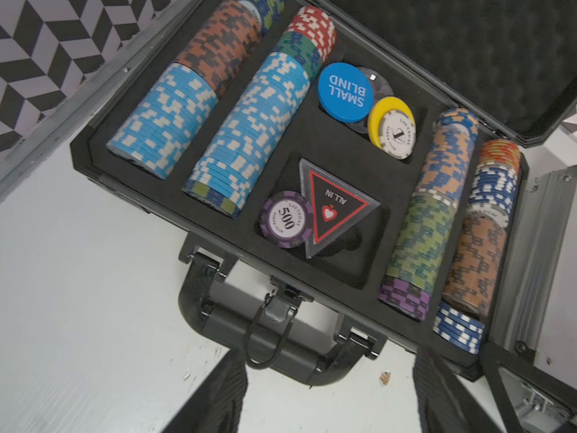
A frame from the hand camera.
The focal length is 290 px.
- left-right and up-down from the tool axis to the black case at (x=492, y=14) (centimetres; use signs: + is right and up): [+17.7, +9.7]
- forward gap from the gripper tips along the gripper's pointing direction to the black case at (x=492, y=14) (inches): 9.4
